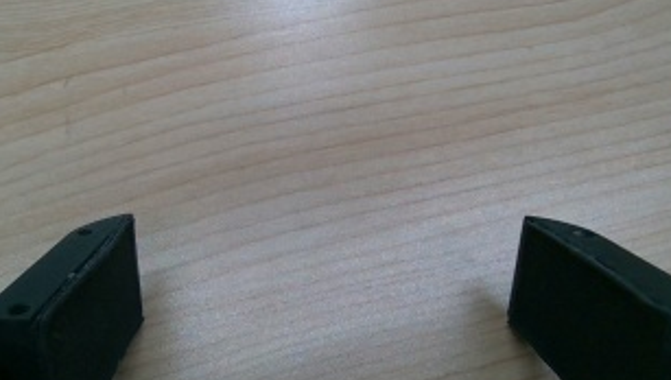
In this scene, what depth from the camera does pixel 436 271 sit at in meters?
0.110

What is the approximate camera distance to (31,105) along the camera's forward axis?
123 millimetres

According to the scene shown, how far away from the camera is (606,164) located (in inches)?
5.13

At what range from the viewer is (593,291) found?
0.070 metres

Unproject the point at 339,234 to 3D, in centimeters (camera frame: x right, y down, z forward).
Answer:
(0.1, 1.1, 11.2)

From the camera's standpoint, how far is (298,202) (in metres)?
0.116

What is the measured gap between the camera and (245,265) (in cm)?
10.6

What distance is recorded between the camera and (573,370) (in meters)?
0.075

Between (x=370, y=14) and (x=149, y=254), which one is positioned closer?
(x=149, y=254)

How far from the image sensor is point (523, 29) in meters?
0.155

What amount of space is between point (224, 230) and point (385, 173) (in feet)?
0.141

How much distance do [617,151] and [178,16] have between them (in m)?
0.131

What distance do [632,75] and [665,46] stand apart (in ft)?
0.060

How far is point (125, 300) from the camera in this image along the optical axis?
0.266 ft

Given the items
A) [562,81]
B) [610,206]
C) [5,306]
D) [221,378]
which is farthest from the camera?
[562,81]

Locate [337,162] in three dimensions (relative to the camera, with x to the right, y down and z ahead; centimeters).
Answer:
(0.0, -0.7, 12.3)

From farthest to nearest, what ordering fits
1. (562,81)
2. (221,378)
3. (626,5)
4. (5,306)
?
(626,5) > (562,81) > (221,378) > (5,306)

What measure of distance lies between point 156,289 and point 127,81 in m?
0.064

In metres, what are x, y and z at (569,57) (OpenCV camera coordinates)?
(0.068, -0.039, 0.150)

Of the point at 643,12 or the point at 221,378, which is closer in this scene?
the point at 221,378

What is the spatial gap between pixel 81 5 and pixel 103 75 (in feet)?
0.106

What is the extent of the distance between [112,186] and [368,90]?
0.073 meters

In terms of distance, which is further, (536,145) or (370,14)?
(370,14)
